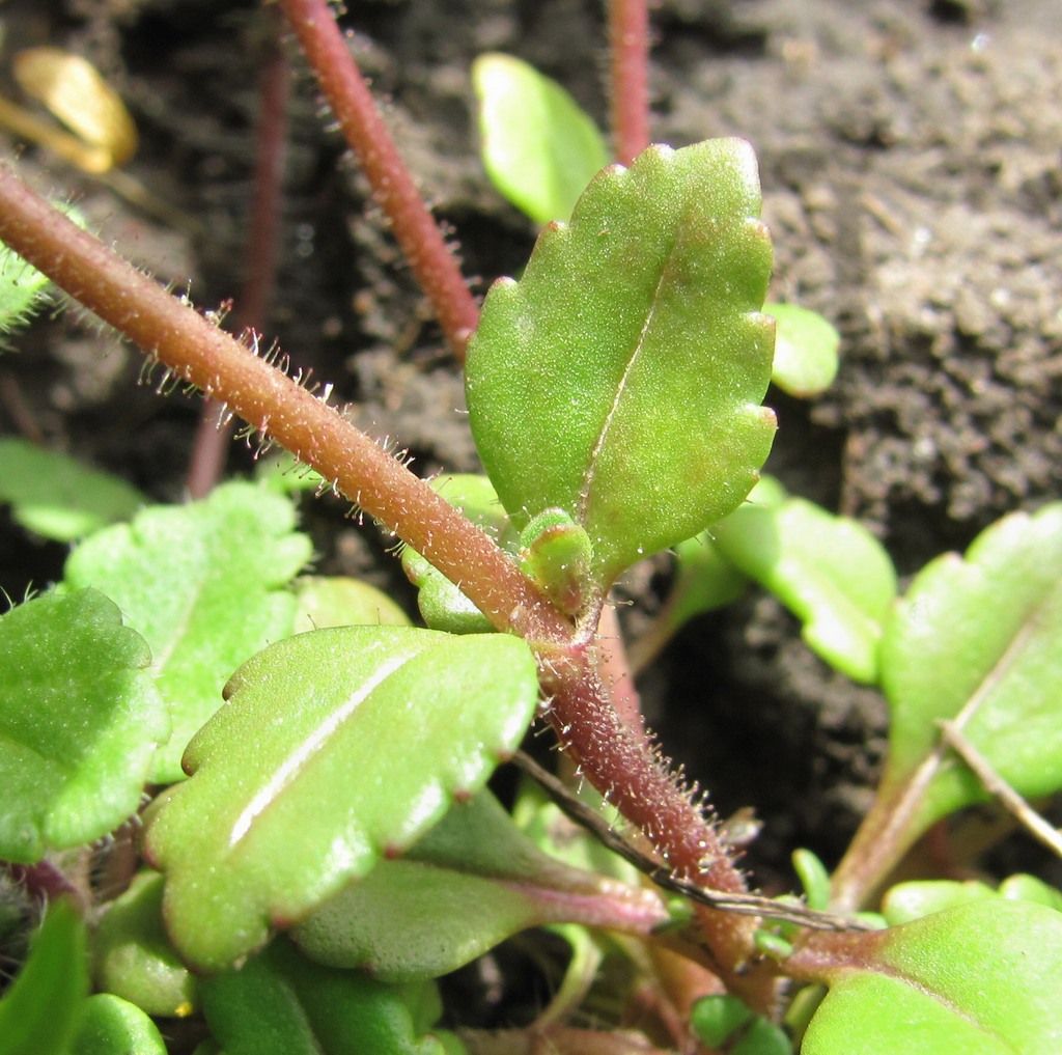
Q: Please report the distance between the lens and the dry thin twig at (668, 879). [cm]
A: 3.6 cm.
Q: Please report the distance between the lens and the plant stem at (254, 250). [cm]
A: 5.3 cm.
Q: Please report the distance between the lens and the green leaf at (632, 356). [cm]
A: 3.5 cm.
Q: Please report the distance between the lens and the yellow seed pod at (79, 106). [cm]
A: 5.5 cm.
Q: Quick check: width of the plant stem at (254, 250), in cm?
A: 0.1 cm.
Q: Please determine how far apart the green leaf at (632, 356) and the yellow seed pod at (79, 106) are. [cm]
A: 2.9 cm.
